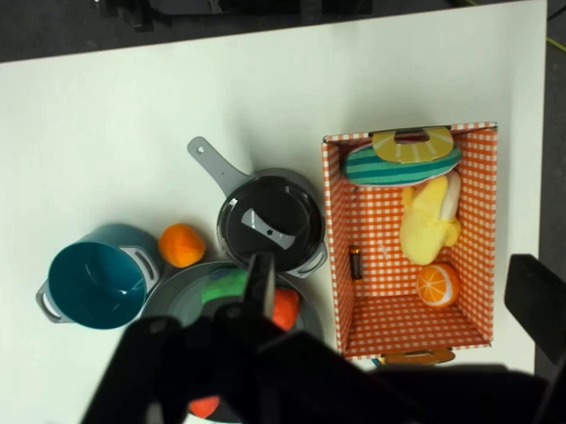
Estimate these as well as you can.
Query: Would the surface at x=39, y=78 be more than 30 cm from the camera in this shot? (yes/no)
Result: Yes.
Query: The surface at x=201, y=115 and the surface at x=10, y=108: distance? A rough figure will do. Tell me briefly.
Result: roughly 23 cm
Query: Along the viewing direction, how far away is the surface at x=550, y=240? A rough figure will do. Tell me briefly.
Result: Close to 139 cm.
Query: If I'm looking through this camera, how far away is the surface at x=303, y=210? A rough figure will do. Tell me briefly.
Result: Around 48 cm.
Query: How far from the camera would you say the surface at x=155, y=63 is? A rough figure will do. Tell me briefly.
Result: Depth: 52 cm.
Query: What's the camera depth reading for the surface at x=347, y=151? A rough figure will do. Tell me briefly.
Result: 51 cm or so.
